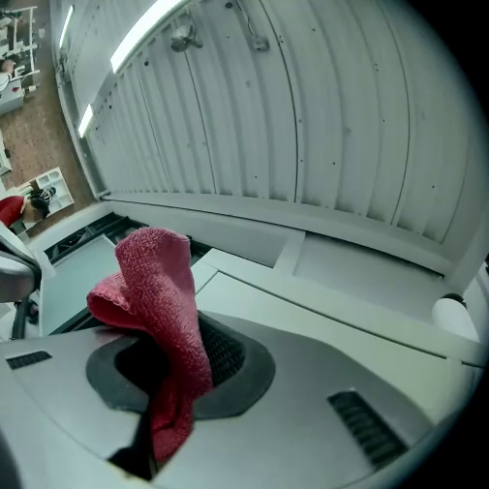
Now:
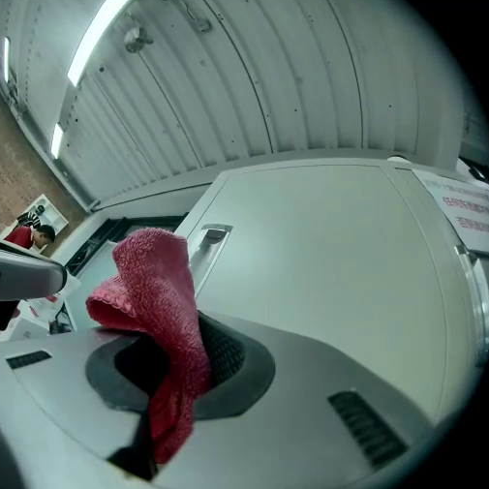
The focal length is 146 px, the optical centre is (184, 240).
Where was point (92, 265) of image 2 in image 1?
[81, 254]
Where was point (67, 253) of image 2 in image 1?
[61, 232]
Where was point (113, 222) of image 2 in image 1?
[116, 217]
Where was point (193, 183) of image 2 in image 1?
[202, 208]
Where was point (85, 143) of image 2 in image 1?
[112, 132]
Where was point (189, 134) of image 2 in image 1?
[213, 155]
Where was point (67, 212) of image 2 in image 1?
[76, 192]
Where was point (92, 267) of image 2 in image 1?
[80, 256]
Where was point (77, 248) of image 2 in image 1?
[72, 231]
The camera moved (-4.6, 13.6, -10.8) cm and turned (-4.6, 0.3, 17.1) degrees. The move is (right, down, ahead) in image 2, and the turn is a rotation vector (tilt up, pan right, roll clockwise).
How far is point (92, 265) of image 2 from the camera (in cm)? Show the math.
In image 1: (81, 254)
Lens distortion: too large to triangulate
Depth by eye ~ 221.5 cm
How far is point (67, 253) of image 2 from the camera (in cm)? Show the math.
In image 1: (61, 232)
Lens distortion: too large to triangulate
Depth by eye ~ 283.3 cm
